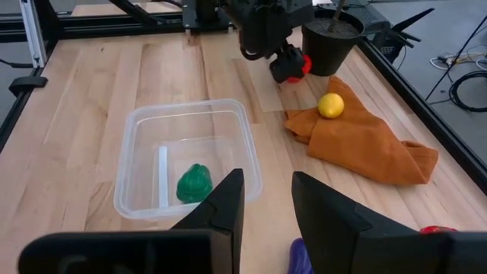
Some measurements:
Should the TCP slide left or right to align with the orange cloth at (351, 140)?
I'm going with right.
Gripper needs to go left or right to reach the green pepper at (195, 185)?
My answer: left.
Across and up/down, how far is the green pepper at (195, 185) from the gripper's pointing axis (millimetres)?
To line the gripper up with the green pepper at (195, 185) in its own frame, it should move 70 mm to the left and 106 mm down.
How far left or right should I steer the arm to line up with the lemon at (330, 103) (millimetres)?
From here, 142 mm to the right.
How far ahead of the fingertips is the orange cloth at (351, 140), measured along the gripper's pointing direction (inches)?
Close to 10.3 in.
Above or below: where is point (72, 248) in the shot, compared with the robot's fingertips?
In the shot, point (72, 248) is below the robot's fingertips.
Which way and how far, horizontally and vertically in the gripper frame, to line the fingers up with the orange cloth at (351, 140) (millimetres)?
Shift 157 mm to the right and 79 mm down.
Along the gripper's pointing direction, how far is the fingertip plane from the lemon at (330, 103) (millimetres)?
Looks like 328 mm.
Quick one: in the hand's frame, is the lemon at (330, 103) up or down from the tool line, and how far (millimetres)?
The gripper's vertical error to the lemon at (330, 103), expressed in its own frame, is 36 mm down.
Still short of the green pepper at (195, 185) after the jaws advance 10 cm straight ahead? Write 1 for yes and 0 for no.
1
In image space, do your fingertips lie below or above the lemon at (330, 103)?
The fingertips appear below the lemon at (330, 103) in the image.
